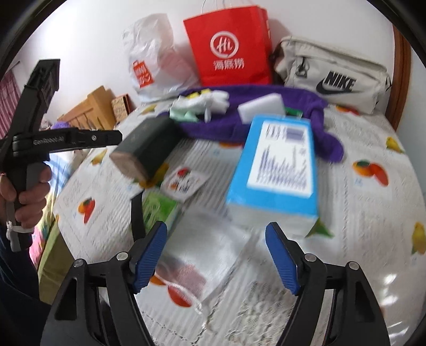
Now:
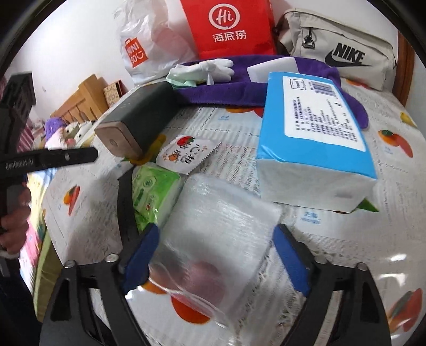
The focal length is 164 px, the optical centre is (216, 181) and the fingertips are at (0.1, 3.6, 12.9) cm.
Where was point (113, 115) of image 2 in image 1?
[126, 146]
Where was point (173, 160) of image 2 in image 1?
[174, 189]
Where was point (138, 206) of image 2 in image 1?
[147, 224]
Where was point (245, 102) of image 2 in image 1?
[235, 139]
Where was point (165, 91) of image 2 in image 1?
[168, 126]
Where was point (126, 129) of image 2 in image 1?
[137, 160]
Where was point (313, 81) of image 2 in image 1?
[289, 127]
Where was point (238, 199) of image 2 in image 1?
[218, 225]
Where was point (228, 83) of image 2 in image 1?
[222, 121]
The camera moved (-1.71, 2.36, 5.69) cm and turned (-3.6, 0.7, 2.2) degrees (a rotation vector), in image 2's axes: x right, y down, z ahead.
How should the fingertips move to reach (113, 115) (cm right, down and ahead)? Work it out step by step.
Match in image 1: (126, 146)
Lens distortion: too large to triangulate
Depth ≈ 18.6 cm
Right of the camera ≈ -14.6 cm
Down from the camera ≈ -9.3 cm
From the fingertips = (right, down, depth) − fingertips = (-14.6, -9.3, 18.6) − (0.1, 3.6, 12.9) = (-14.7, -12.9, 5.7) cm
Between the fingers? no
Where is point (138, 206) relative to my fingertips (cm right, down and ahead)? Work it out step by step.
Match in image 1: (147, 224)
Lens distortion: too large to triangulate
Depth ≈ 13.3 cm
Right of the camera ≈ -7.0 cm
Down from the camera ≈ 2.2 cm
From the fingertips = (right, down, depth) − fingertips = (-7.0, 2.2, 13.3) − (0.1, 3.6, 12.9) = (-7.1, -1.4, 0.4) cm
Between the fingers? no
